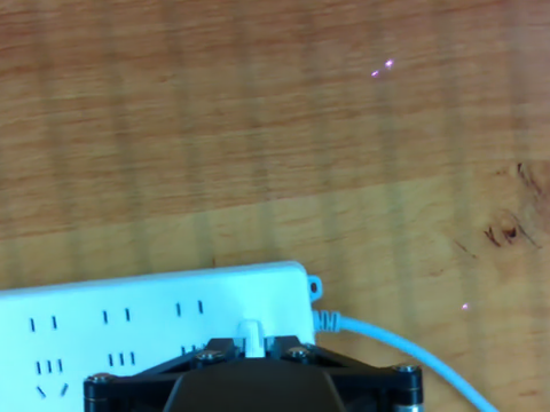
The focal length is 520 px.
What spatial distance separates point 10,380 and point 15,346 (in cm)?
2.0

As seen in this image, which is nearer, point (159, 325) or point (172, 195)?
point (159, 325)

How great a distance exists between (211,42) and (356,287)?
17.3 centimetres

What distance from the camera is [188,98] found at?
31.0cm

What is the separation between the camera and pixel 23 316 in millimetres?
287

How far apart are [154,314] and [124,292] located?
21mm

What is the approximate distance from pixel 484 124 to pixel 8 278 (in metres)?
0.304

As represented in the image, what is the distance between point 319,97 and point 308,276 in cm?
10.8

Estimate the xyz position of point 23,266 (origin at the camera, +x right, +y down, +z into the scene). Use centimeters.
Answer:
(-15.4, 3.7, 31.3)

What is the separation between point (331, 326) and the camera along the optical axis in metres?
0.304

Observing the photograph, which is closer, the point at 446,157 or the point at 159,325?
the point at 159,325

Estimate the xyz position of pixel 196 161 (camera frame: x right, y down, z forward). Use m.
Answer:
(-0.048, -0.027, 0.313)

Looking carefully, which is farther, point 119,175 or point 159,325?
point 119,175

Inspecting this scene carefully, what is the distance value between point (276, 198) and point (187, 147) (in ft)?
0.205

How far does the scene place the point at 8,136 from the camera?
30.9 centimetres

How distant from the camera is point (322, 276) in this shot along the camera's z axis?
0.319m

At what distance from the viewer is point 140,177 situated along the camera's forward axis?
31.2 centimetres

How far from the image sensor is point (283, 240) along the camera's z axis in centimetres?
31.7

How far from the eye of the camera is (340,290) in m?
0.320

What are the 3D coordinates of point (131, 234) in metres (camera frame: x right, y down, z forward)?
(-0.088, 0.017, 0.314)

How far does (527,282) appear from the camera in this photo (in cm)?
32.4
